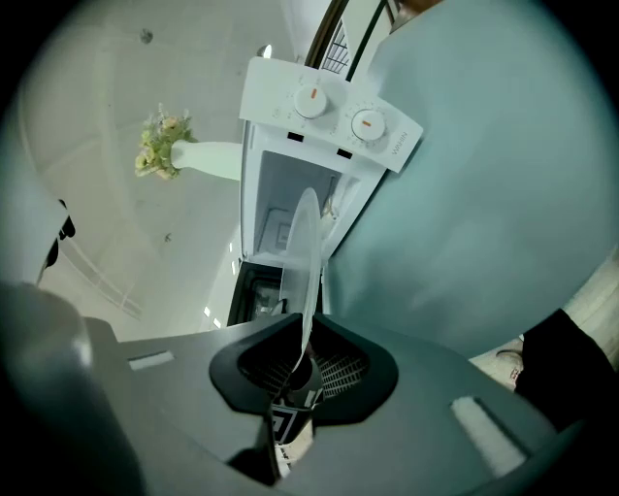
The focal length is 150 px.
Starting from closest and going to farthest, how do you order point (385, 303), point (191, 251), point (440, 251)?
1. point (440, 251)
2. point (385, 303)
3. point (191, 251)

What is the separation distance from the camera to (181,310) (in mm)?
2334

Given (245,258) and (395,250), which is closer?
(395,250)

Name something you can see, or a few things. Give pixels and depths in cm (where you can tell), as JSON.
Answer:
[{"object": "plate", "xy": [304, 257]}, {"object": "microwave", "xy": [330, 116], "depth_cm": 13.5}]

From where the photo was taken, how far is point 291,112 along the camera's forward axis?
0.434 feet

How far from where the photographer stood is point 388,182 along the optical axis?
0.736 feet

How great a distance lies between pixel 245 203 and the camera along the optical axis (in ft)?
0.861

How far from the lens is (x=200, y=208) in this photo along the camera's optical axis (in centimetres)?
345.8

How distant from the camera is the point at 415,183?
16.7 cm

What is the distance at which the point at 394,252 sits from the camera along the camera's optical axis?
0.195 meters

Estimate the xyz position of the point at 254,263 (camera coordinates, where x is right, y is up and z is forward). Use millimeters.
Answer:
(-150, -43, 388)

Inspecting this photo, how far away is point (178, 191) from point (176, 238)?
1.114 meters

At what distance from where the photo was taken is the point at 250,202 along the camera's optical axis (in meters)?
0.262

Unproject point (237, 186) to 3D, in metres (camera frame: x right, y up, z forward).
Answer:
(-2.533, 2.132, 4.611)

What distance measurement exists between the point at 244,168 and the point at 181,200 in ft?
13.058

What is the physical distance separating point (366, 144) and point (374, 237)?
150mm

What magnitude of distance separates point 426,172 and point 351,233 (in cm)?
19.8

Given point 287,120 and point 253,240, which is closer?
point 287,120
